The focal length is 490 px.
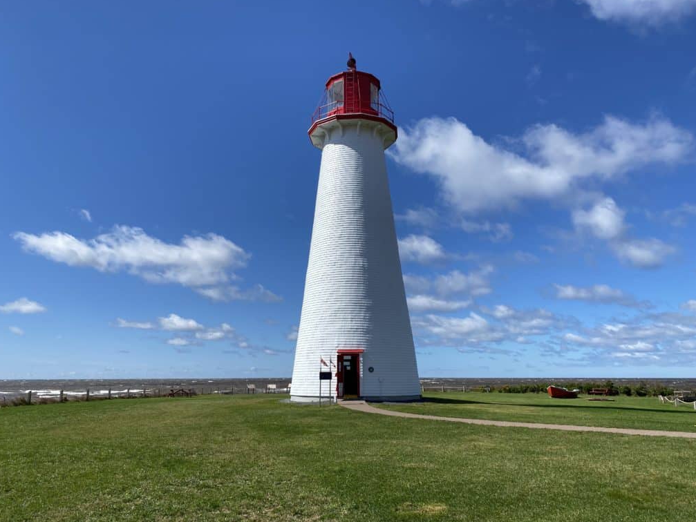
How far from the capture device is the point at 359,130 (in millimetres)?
23609

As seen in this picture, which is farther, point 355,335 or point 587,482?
point 355,335

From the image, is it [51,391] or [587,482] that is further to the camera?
[51,391]

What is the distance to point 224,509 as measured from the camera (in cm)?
631

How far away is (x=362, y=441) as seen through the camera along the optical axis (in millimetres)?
11050

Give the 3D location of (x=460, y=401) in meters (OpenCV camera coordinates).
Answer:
(5.49, 6.84, 23.94)

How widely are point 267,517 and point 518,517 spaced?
10.0 ft

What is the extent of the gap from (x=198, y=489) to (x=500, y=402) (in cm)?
1931

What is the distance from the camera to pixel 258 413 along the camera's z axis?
17023mm

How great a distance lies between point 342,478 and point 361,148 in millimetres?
18211

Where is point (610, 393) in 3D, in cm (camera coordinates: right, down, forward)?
(1787, 899, 3347)

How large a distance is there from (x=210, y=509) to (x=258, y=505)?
2.02 feet

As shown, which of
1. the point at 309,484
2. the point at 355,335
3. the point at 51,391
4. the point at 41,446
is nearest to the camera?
the point at 309,484

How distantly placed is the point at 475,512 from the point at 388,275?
1641 cm

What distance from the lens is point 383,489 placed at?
7.10 meters

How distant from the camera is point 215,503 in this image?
6.55m

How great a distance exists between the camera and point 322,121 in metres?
24.1

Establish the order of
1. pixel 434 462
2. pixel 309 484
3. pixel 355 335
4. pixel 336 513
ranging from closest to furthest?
pixel 336 513 < pixel 309 484 < pixel 434 462 < pixel 355 335

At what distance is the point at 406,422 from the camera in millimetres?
14406

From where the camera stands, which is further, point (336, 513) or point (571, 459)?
point (571, 459)

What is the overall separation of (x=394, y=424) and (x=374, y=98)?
55.3 feet

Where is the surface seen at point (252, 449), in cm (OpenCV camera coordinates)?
(-200, 395, 1029)

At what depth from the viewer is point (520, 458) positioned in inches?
362
